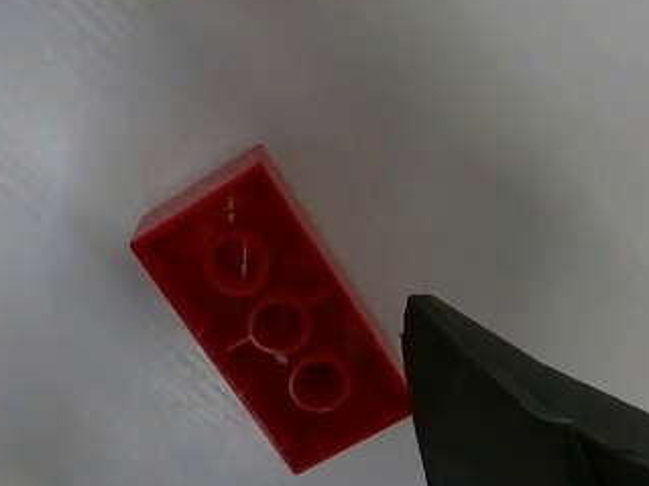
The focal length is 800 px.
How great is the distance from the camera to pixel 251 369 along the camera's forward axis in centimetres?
17.0

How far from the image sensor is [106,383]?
0.191 meters

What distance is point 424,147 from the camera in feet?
0.580

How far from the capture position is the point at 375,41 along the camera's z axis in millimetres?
168

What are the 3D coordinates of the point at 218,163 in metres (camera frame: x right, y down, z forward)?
(-0.024, -0.018, 0.175)

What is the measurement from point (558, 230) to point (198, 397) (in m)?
0.092

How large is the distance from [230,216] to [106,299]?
0.046m

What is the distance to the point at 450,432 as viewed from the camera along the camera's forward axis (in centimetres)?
12.0

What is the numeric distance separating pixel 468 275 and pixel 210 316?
0.061 m

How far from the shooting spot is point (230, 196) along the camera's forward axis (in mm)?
156

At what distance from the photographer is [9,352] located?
7.36 inches

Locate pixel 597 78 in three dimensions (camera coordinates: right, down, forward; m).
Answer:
(0.057, -0.035, 0.175)

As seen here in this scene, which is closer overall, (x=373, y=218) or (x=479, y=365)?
(x=479, y=365)

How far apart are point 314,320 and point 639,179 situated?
0.257 feet

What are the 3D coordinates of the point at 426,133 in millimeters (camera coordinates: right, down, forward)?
(21, -24, 176)

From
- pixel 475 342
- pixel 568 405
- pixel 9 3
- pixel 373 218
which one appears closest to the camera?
pixel 568 405

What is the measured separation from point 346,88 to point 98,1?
5.6 cm

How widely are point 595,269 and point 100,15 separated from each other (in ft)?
0.404

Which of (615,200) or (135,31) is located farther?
(615,200)

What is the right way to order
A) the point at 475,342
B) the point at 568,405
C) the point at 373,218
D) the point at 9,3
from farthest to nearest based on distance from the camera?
the point at 373,218 → the point at 9,3 → the point at 475,342 → the point at 568,405

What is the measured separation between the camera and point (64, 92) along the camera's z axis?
0.547 feet

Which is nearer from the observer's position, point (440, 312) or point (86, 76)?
point (440, 312)

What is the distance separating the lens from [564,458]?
8.2 cm
